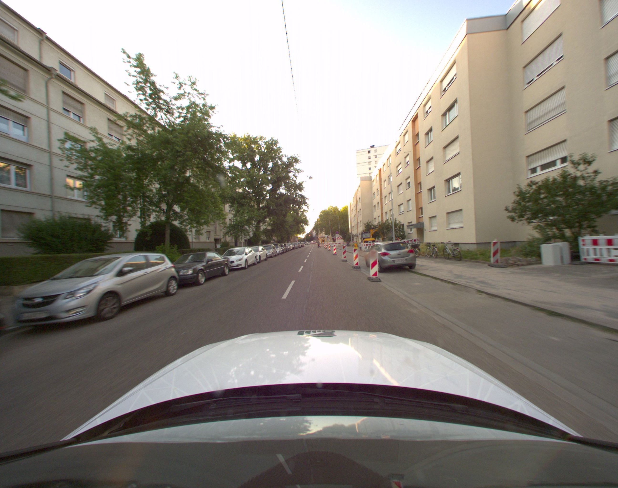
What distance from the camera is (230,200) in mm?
34544

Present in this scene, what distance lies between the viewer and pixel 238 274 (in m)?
12.3

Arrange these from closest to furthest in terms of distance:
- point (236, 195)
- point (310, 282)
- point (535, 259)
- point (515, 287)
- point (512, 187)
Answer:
point (515, 287) < point (310, 282) < point (535, 259) < point (512, 187) < point (236, 195)

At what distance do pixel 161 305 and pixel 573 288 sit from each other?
10480mm

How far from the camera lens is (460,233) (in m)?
17.7

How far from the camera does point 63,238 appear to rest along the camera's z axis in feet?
40.0

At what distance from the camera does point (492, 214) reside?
51.4ft

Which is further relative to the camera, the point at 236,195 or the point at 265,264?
the point at 236,195

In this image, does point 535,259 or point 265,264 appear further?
point 265,264

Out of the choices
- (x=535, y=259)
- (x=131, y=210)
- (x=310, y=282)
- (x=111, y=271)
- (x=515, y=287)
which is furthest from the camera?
(x=131, y=210)

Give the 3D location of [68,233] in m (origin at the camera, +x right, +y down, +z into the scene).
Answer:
(-12.97, -0.48, 12.26)

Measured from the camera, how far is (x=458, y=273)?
9171 millimetres

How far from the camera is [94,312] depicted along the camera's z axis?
4.86 meters

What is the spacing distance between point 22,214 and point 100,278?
16.2m

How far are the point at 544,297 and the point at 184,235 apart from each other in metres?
22.8

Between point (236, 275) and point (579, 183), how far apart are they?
1570cm

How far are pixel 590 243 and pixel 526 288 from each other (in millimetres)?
5911

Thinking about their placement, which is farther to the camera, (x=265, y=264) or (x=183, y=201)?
(x=265, y=264)

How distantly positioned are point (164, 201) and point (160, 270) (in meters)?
11.5

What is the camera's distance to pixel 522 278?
742cm

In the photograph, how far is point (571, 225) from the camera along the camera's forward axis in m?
9.49

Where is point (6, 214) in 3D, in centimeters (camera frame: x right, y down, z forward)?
(-1797, -162, 1355)

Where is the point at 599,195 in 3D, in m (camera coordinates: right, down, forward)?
(11.91, -1.94, 9.62)
